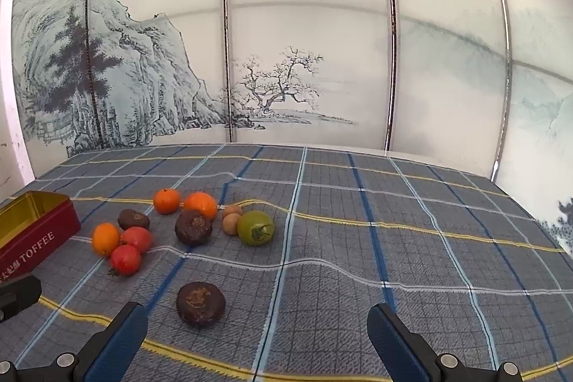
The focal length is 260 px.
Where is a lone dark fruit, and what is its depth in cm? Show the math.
Location: (200, 304)
Opposite edges: (175, 300), (225, 309)
Apparent size = sqrt((225 - 175)^2 + (309 - 300)^2) = 51 px
Real size ≈ 3.9 cm
Distance = focal length * real size / apparent size = 260 * 3.9 / 51 = 19.9 cm
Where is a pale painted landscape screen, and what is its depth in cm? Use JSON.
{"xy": [276, 80], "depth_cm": 68.4}
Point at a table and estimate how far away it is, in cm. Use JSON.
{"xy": [382, 280], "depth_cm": 23.0}
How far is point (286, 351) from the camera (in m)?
0.17
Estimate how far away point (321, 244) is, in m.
0.27
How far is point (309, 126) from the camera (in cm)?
73.8
